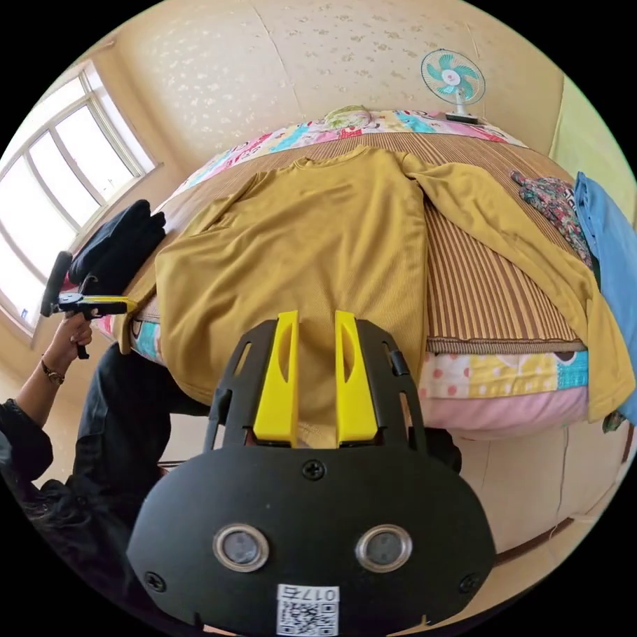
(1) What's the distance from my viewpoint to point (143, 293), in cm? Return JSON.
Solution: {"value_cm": 36.9}
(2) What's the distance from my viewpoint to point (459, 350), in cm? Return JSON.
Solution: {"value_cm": 16.2}
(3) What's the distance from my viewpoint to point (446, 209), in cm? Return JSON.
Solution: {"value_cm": 24.0}
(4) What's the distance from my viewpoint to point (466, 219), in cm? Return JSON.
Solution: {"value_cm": 22.3}
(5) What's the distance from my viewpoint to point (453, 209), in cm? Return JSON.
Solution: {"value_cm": 23.3}
